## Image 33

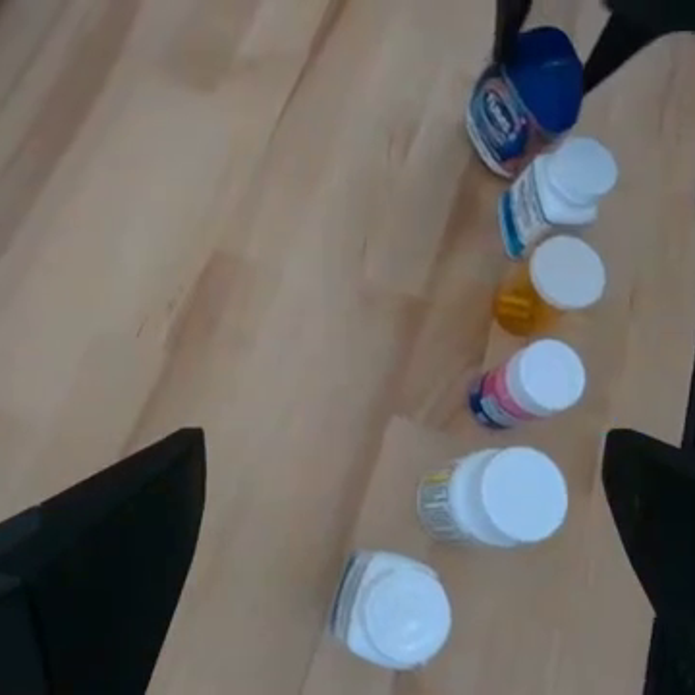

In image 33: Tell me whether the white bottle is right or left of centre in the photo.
Right.

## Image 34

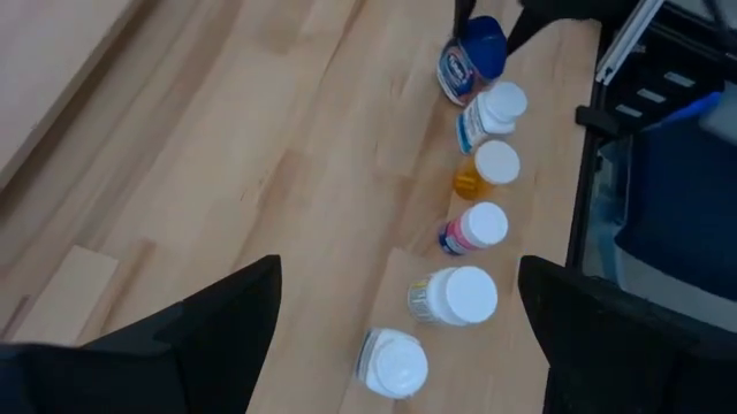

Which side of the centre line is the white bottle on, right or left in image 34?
Right.

